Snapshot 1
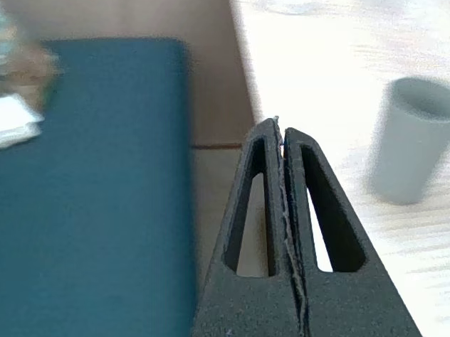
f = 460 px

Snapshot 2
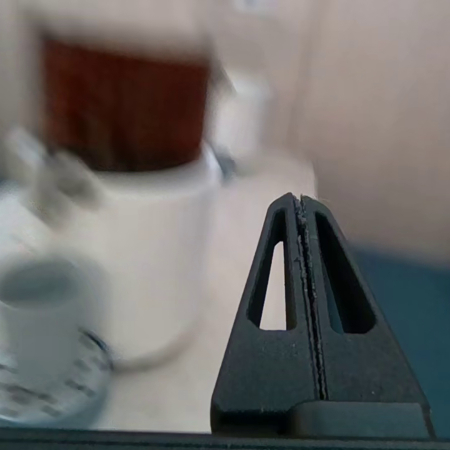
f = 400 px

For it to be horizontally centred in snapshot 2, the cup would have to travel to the right.
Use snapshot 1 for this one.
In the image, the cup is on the right.
